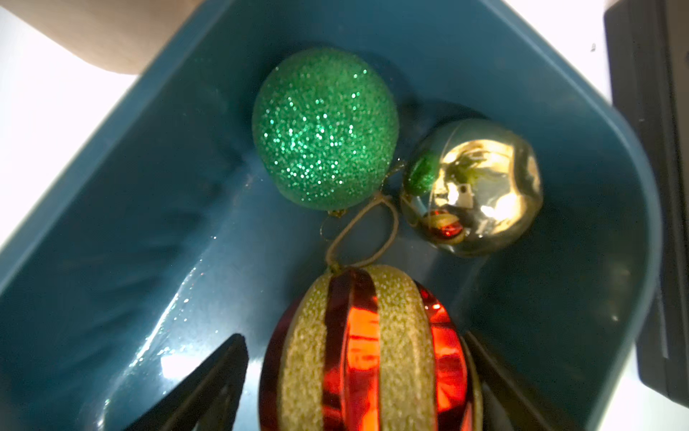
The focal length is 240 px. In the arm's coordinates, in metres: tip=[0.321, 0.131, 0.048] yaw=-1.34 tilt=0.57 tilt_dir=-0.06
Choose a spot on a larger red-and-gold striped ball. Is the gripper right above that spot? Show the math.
Larger red-and-gold striped ball: pixel (365, 350)
Going straight down, the gripper lands at: (350, 349)
Gap right in the picture: about 0.000 m
Gap up in the picture: about 0.011 m
Picture right, in the arm's axes = (cos(yaw), sin(yaw)) = (cos(-1.34), sin(-1.34)) = (0.229, -0.973)
Picture up, in the arm's axes = (-sin(yaw), cos(yaw)) = (0.973, 0.229)
Move = gap right * picture right + gap up * picture up = 0.000 * (0.229, -0.973) + 0.011 * (0.973, 0.229) = (0.011, 0.003) m
New position = tip + move = (0.321, 0.131) + (0.011, 0.003) = (0.332, 0.134) m
Length of the move = sqrt(0.011^2 + 0.003^2) = 0.011 m
Lined up (within 0.02 m)? 0.011 < 0.02, so yes
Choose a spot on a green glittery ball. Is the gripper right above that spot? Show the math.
Green glittery ball: pixel (324, 128)
Going straight down, the gripper lands at: (350, 349)
Gap right in the picture: about -0.012 m
Gap up in the picture: about 0.079 m
Picture right, in the arm's axes = (cos(yaw), sin(yaw)) = (cos(-1.34), sin(-1.34)) = (0.229, -0.973)
Picture up, in the arm's axes = (-sin(yaw), cos(yaw)) = (0.973, 0.229)
Move = gap right * picture right + gap up * picture up = -0.012 * (0.229, -0.973) + 0.079 * (0.973, 0.229) = (0.074, 0.030) m
New position = tip + move = (0.321, 0.131) + (0.074, 0.030) = (0.395, 0.161) m
Length of the move = sqrt(0.074^2 + 0.030^2) = 0.080 m
Lined up (within 0.02 m)? 0.080 >= 0.02, so no
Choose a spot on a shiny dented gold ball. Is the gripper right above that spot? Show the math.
Shiny dented gold ball: pixel (474, 187)
Going straight down, the gripper lands at: (350, 349)
Gap right in the picture: about 0.050 m
Gap up in the picture: about 0.061 m
Picture right, in the arm's axes = (cos(yaw), sin(yaw)) = (cos(-1.34), sin(-1.34)) = (0.229, -0.973)
Picture up, in the arm's axes = (-sin(yaw), cos(yaw)) = (0.973, 0.229)
Move = gap right * picture right + gap up * picture up = 0.050 * (0.229, -0.973) + 0.061 * (0.973, 0.229) = (0.071, -0.035) m
New position = tip + move = (0.321, 0.131) + (0.071, -0.035) = (0.392, 0.096) m
Length of the move = sqrt(0.071^2 + (-0.035)^2) = 0.079 m
Lined up (within 0.02 m)? 0.079 >= 0.02, so no
